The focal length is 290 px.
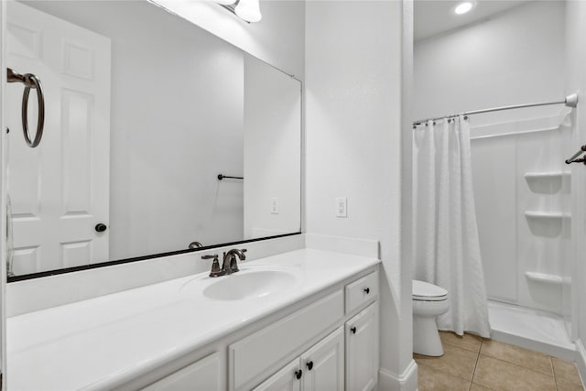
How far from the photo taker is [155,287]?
3.44ft

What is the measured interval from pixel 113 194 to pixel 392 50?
149 cm

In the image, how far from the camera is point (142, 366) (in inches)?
22.4

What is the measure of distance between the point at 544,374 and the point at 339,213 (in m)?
1.61

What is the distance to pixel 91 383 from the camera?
0.51 m

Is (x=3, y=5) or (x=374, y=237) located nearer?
(x=3, y=5)

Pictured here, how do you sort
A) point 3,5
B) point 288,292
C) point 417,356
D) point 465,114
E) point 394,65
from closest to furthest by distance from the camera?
point 3,5
point 288,292
point 394,65
point 417,356
point 465,114

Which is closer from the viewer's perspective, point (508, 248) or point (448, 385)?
point (448, 385)

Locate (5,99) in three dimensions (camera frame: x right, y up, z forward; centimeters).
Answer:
(-37, 12, 37)

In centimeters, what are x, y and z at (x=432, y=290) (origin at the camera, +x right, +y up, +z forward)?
(103, -70, 211)

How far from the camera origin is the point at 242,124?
155cm

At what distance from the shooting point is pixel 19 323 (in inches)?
29.1

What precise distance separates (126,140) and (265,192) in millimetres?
791

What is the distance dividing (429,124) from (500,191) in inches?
37.1

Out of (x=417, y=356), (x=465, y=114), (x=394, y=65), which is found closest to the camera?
(x=394, y=65)

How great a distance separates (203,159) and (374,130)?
0.93 meters

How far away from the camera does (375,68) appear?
1.59 m

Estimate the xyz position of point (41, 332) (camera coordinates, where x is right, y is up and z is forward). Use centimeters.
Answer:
(-61, -33, 69)

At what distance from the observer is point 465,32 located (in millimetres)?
2799

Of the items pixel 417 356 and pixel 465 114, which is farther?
pixel 465 114

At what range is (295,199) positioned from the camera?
1.83 meters

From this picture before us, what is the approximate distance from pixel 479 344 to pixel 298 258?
1.65 m

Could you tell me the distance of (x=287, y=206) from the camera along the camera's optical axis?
1.79 m
